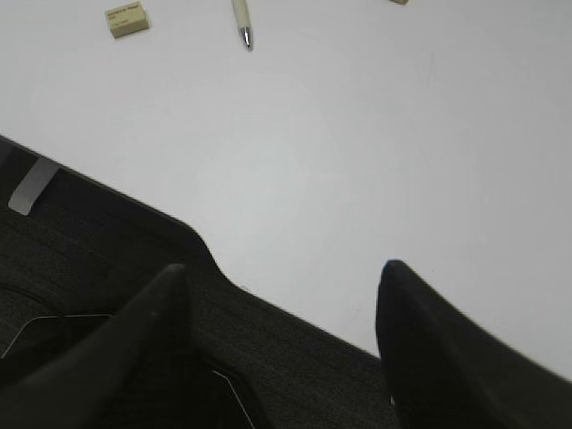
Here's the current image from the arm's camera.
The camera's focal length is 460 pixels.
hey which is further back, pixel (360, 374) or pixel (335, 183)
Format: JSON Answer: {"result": "pixel (360, 374)"}
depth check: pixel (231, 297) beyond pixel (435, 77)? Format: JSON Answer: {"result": true}
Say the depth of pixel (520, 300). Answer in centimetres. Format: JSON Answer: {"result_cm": 31.1}
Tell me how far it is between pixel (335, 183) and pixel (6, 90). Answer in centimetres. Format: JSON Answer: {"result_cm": 28.1}
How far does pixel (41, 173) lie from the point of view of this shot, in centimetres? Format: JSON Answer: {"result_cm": 116.1}
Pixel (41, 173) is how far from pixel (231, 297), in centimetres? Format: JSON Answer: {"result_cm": 56.9}
